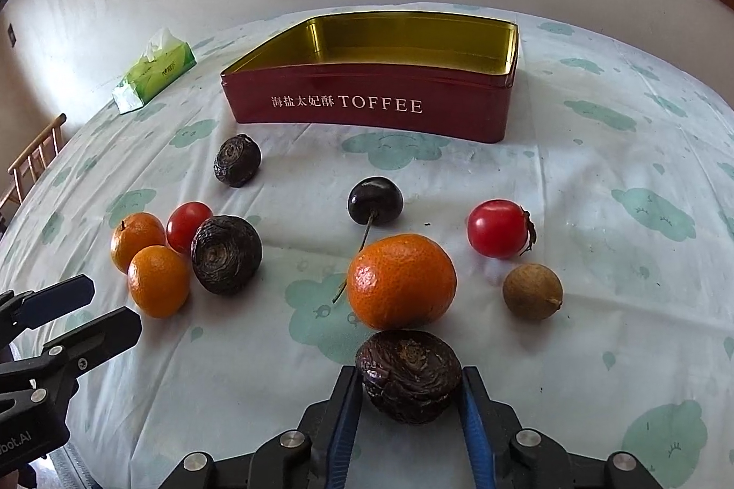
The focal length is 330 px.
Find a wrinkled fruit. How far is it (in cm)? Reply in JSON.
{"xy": [407, 385], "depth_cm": 10.6}
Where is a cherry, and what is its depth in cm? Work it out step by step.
Pixel: (375, 200)
Opposite edges: (347, 201), (403, 201)
Size in pixels = 403 − 347 = 56 px
Real size ≈ 2.8 cm
Depth = focal length × real size / size in pixels = 330 × 2.8 / 56 = 16.5 cm
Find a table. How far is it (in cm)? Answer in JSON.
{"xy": [598, 357], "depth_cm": 12.9}
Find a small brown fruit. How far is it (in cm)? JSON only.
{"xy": [532, 290], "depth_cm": 12.7}
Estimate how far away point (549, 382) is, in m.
0.125
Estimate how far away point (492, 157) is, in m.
0.195
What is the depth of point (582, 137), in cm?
21.0
